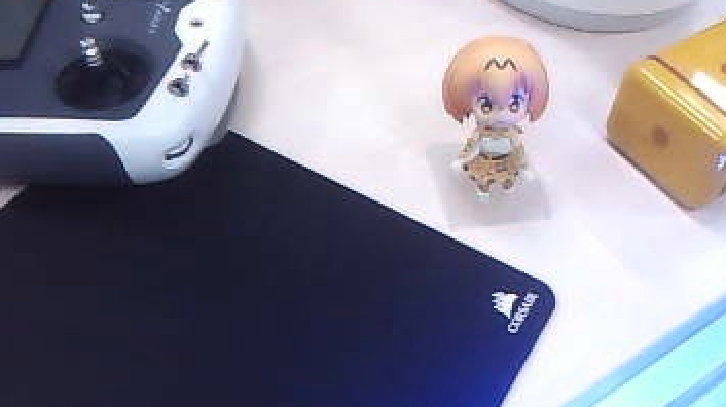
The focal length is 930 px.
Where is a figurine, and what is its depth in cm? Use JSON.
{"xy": [496, 83], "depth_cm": 47.0}
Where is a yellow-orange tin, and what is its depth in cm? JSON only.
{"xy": [720, 103], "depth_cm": 53.3}
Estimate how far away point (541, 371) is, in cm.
47.5
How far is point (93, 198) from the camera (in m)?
0.490
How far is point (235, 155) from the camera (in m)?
0.525
